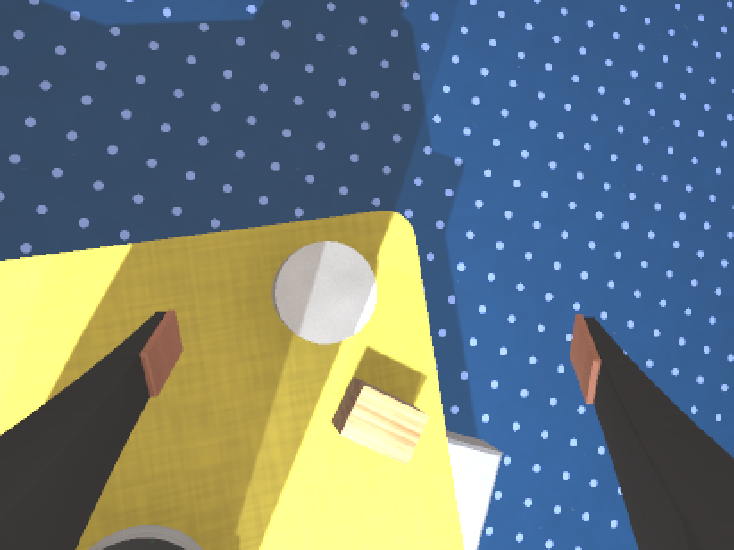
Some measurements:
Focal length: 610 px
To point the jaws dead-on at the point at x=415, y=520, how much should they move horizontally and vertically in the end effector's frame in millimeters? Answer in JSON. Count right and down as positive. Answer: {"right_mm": 11, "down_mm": 170}
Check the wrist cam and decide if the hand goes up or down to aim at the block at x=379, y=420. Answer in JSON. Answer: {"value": "down"}
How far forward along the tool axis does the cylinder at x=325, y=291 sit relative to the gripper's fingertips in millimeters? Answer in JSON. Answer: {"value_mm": 103}
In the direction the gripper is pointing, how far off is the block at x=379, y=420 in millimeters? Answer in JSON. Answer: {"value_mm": 74}
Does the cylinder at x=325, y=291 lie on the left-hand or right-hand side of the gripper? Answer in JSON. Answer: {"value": "left"}
